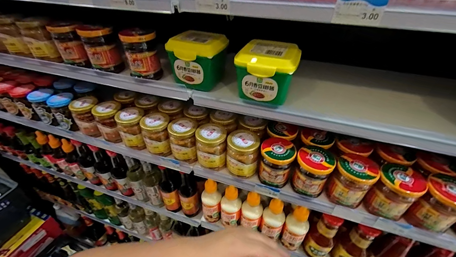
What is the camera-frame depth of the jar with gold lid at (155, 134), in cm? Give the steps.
Edges: (155, 112), (155, 154)
Real size across the view ≈ 10.0 cm
Size in the image = 154 - 112 = 42 px
Focal length ≈ 210 px
Depth = focal length · real size / size in the image = 210 · 10.0 / 42 = 50.0 cm
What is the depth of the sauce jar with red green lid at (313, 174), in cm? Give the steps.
Edges: (319, 147), (306, 196)
Real size across the view ≈ 9.8 cm
Size in the image = √((319 - 306)² + (196 - 147)²) = 51 px
Depth = focal length · real size / size in the image = 210 · 9.8 / 51 = 40.4 cm
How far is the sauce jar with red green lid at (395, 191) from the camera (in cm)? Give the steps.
Edges: (410, 167), (382, 217)
Real size across the view ≈ 10.1 cm
Size in the image = √((410 - 382)² + (217 - 167)²) = 57 px
Depth = focal length · real size / size in the image = 210 · 10.1 / 57 = 37.2 cm
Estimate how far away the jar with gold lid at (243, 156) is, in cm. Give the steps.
Edges: (243, 129), (243, 177)
Real size across the view ≈ 9.9 cm
Size in the image = 177 - 129 = 48 px
Depth = focal length · real size / size in the image = 210 · 9.9 / 48 = 43.3 cm
